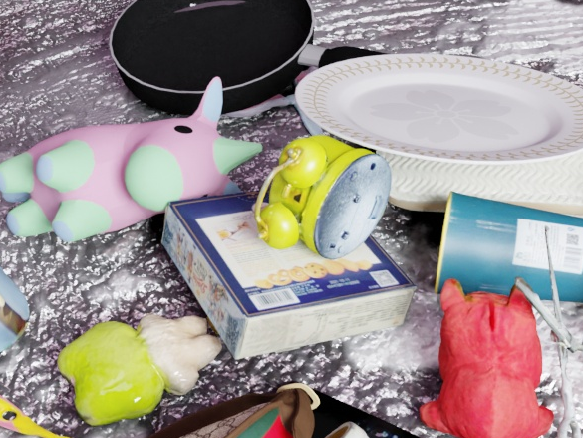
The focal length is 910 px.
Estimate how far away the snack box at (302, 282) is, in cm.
69.5
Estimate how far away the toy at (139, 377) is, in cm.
68.1
